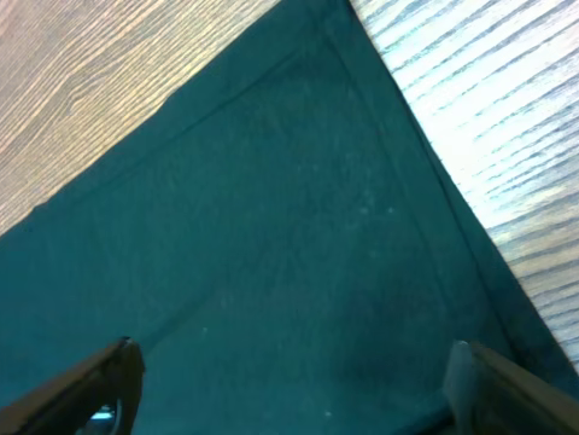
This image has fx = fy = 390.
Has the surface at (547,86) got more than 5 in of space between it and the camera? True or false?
true

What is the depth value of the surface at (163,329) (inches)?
10.6 in

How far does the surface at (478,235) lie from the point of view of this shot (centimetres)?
18.8 cm

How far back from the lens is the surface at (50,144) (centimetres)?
31.5 cm

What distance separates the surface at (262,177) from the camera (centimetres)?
23.6 cm

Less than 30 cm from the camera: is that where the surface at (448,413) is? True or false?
true

